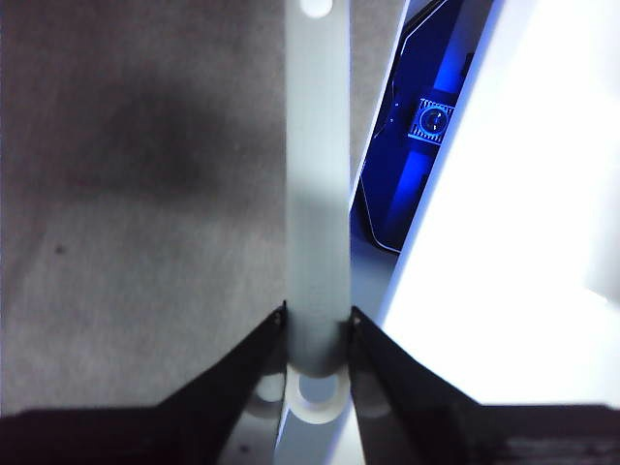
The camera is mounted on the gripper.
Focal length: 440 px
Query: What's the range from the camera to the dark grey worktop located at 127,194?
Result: 0.248 meters or so.
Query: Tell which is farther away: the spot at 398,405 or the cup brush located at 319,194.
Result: It would be the cup brush located at 319,194.
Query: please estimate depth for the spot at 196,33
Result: About 0.229 meters.
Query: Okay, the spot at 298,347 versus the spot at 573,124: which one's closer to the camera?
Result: The spot at 298,347 is closest.
